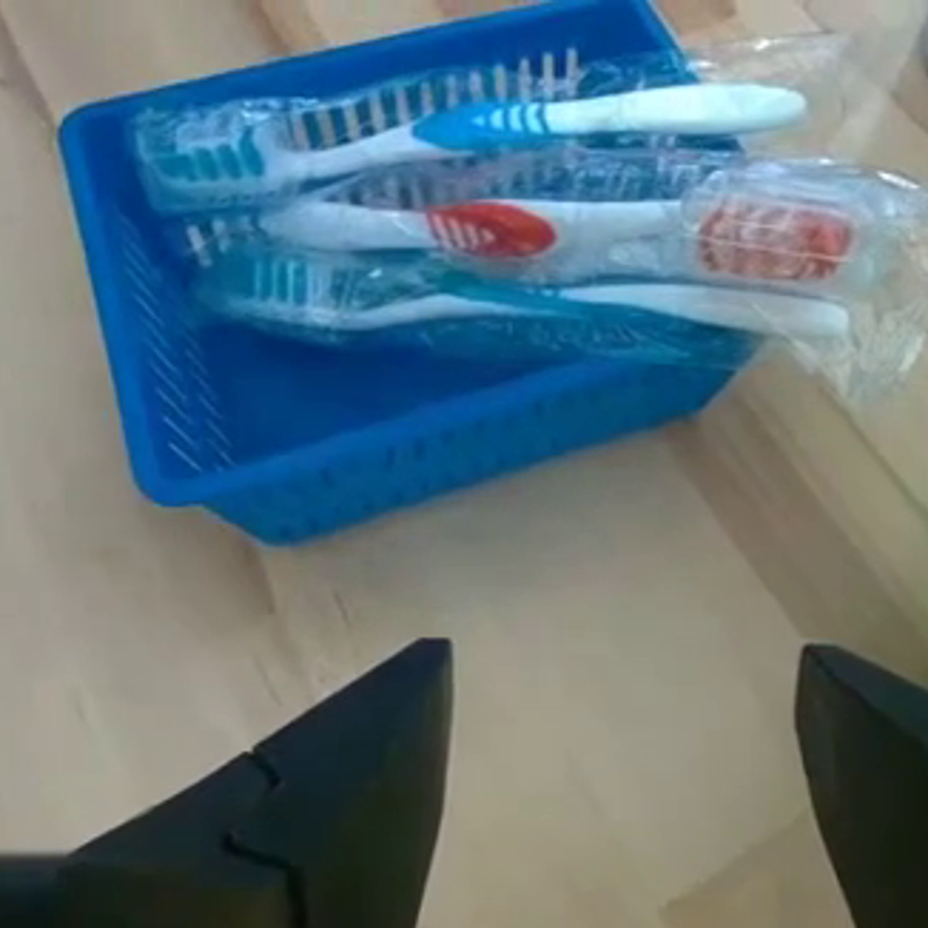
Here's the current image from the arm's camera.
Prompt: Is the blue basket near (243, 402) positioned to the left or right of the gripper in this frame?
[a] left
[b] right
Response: a

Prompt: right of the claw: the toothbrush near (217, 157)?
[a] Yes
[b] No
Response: b

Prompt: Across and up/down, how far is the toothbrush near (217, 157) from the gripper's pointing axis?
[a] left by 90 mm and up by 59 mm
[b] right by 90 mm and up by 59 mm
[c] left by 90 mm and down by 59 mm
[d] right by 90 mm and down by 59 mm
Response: a

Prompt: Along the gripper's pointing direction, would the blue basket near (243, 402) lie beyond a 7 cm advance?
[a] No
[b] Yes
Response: b

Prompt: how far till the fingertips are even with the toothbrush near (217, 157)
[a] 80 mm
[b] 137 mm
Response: b

